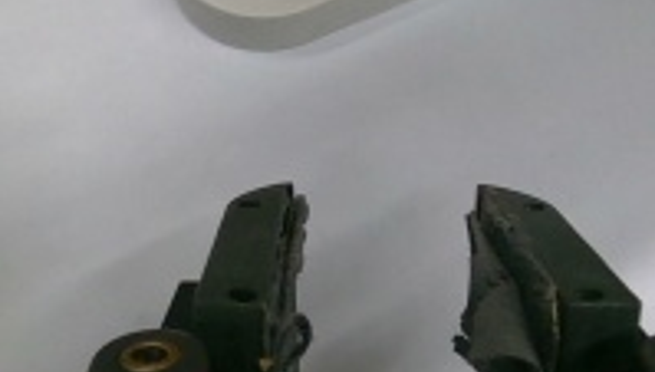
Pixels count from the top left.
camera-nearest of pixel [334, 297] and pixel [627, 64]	Pixel [334, 297]
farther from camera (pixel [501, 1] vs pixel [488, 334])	Pixel [501, 1]
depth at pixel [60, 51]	157 mm
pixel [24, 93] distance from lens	153 mm
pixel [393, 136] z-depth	152 mm
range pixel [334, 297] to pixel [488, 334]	56 mm
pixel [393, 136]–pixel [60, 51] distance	75 mm
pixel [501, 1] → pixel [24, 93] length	108 mm
